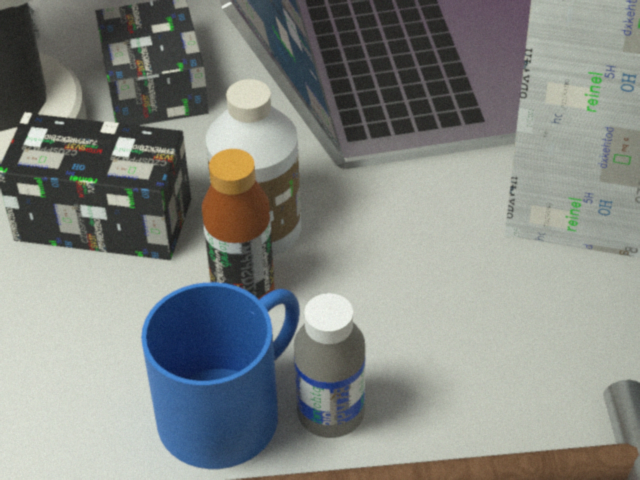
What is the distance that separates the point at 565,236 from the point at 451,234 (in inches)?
3.31

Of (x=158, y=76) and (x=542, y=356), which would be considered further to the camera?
(x=158, y=76)

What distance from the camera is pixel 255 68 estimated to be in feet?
3.947

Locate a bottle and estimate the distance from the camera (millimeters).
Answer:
(238, 225), 956 millimeters

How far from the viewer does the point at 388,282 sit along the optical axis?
104.2cm

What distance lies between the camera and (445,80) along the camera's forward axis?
117.1 centimetres

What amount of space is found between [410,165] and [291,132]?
0.483 ft

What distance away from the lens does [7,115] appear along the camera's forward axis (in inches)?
43.20

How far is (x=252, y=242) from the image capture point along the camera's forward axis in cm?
97.1

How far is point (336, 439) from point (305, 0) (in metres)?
0.447

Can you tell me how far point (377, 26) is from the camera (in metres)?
1.218

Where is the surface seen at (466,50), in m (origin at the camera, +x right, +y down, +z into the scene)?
(0.122, -0.158, 1.195)

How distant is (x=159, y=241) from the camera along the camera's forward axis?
104.5 centimetres

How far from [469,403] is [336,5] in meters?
0.420

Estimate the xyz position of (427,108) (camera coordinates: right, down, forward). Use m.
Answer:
(0.086, -0.105, 1.147)

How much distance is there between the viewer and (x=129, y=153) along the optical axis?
1032 millimetres

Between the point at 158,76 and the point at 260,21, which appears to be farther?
the point at 158,76

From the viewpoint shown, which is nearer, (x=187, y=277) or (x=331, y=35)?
(x=187, y=277)
